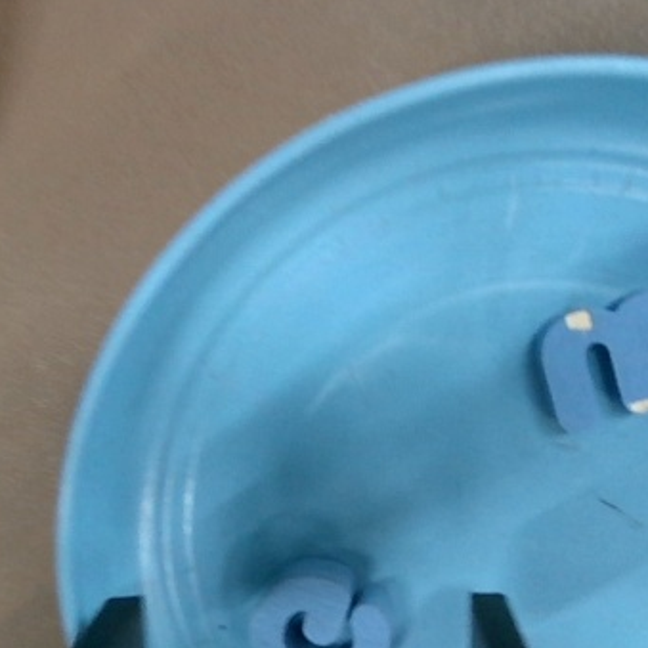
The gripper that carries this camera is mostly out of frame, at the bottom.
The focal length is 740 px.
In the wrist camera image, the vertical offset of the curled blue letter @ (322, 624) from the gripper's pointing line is 0.1cm down.
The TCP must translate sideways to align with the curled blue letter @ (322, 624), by 0.4cm to the right.
